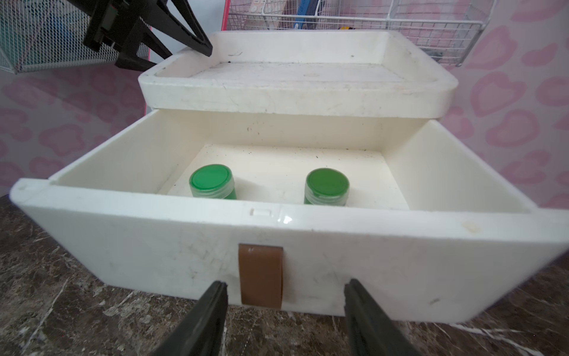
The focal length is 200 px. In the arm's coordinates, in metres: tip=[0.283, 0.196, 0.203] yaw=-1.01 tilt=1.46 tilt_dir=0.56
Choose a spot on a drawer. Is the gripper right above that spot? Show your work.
Drawer: pixel (439, 236)
Spot straight below the gripper: (283, 292)
Error right in the picture ≈ 0.061 m
Error up in the picture ≈ 0.001 m
Picture right, in the arm's axes = (cos(yaw), sin(yaw)) = (cos(-1.01), sin(-1.01)) = (0.532, -0.847)
Picture up, in the arm's axes = (-sin(yaw), cos(yaw)) = (0.847, 0.532)
Move = error right · picture right + error up · picture up = 0.061 · (0.532, -0.847) + 0.001 · (0.847, 0.532) = (0.033, -0.051) m
Target = tip + move = (0.283, 0.196) + (0.033, -0.051) = (0.316, 0.145) m
Distance to move = √(0.033² + (-0.051)²) = 0.061 m
Lined up (within 0.02 m)? 0.061 ≥ 0.02, so no
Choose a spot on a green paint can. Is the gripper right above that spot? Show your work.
Green paint can: pixel (212, 183)
Spot straight below the gripper: (283, 292)
Error right in the picture ≈ -0.054 m
Error up in the picture ≈ 0.073 m
Picture right, in the arm's axes = (cos(yaw), sin(yaw)) = (cos(-1.01), sin(-1.01)) = (0.532, -0.847)
Picture up, in the arm's axes = (-sin(yaw), cos(yaw)) = (0.847, 0.532)
Move = error right · picture right + error up · picture up = -0.054 · (0.532, -0.847) + 0.073 · (0.847, 0.532) = (0.033, 0.085) m
Target = tip + move = (0.283, 0.196) + (0.033, 0.085) = (0.316, 0.281) m
Distance to move = √(0.033² + 0.085²) = 0.091 m
Lined up (within 0.02 m)? 0.091 ≥ 0.02, so no
